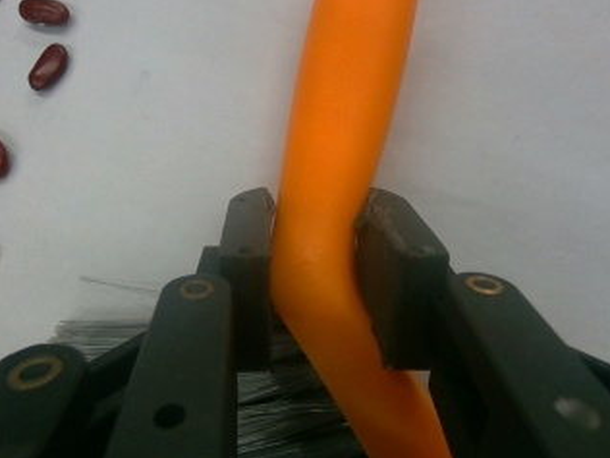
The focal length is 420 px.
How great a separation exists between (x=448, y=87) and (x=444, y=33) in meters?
0.017

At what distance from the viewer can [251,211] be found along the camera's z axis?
87 mm

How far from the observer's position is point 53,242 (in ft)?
0.369

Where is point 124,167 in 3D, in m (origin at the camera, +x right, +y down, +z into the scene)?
(-0.051, -0.017, 0.116)

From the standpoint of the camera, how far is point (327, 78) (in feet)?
0.279

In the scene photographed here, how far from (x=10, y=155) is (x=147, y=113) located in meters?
0.042

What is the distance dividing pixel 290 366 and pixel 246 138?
2.43 inches

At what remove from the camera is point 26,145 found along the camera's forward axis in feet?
0.388

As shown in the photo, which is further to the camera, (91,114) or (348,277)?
(91,114)

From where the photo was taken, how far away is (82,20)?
0.126m

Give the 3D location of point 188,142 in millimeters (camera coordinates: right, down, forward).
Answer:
(-33, -24, 117)

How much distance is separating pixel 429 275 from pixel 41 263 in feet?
0.334

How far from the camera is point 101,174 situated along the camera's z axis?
0.380 feet

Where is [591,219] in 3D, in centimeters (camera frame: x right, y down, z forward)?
(7.2, -0.2, 10.9)

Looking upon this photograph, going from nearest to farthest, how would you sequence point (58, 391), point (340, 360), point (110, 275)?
point (58, 391), point (340, 360), point (110, 275)

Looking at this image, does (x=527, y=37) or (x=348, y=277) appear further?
(x=527, y=37)

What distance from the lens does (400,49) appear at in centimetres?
8.9

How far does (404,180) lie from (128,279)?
0.078 metres

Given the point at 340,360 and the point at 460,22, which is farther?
the point at 460,22

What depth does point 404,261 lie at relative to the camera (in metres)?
0.071

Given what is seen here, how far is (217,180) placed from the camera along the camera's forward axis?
0.374 ft

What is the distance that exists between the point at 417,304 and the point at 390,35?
55mm

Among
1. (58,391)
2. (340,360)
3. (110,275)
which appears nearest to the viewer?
(58,391)
